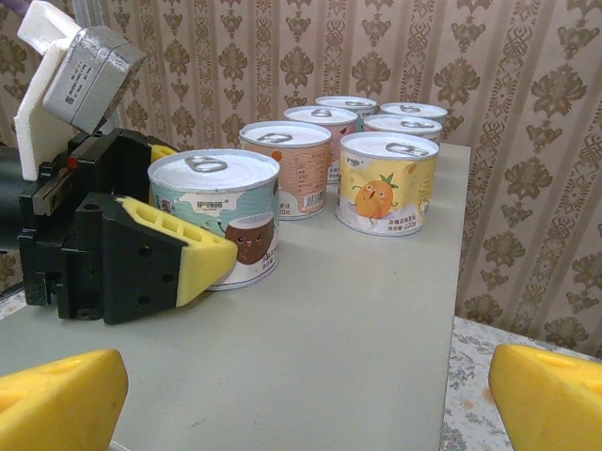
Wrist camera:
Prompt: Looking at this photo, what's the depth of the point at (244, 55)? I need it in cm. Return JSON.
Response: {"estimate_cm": 71.4}

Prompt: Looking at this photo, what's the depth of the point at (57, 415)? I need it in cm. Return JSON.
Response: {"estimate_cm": 7.0}

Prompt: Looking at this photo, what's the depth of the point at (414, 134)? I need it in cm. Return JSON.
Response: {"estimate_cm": 32.5}

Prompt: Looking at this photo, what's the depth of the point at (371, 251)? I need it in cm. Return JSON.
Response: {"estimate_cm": 25.9}

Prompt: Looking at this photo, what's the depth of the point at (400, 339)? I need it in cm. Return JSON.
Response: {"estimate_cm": 18.3}

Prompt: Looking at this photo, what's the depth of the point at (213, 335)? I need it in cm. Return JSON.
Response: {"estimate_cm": 18.0}

